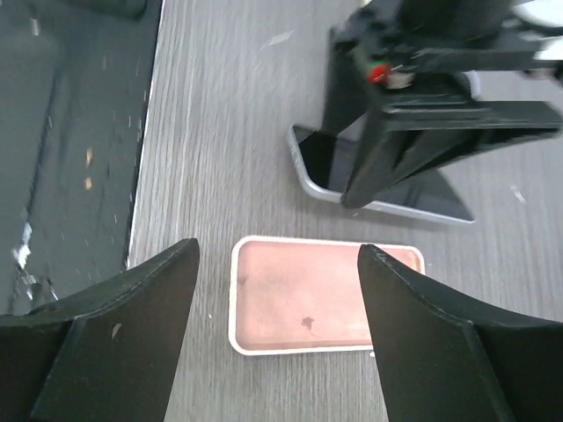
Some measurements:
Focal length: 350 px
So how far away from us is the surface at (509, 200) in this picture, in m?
0.358m

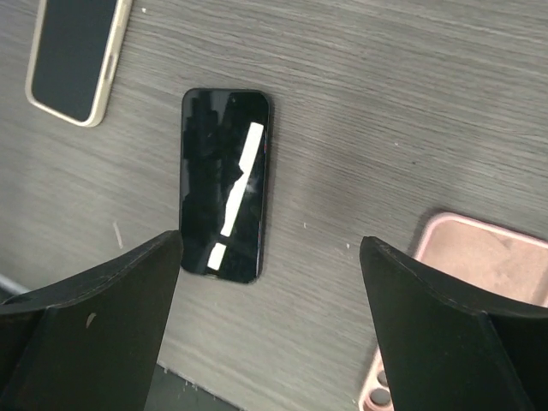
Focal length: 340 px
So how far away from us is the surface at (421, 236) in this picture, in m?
0.223m

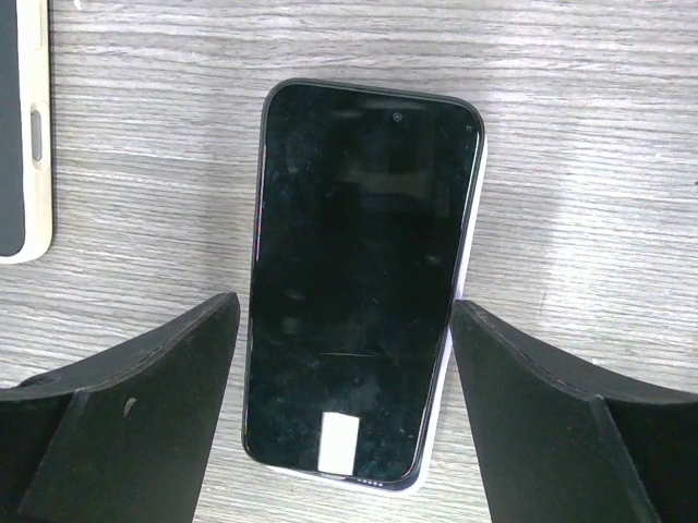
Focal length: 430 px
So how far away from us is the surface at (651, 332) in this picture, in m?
0.157m

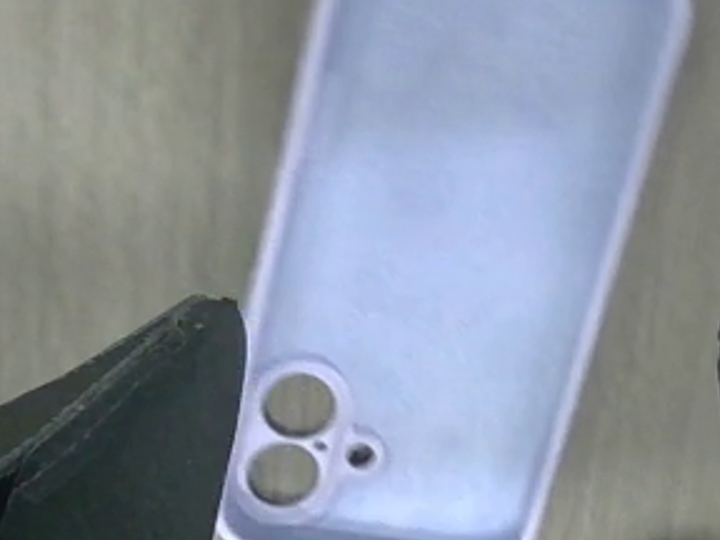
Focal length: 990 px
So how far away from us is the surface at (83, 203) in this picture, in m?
0.219m

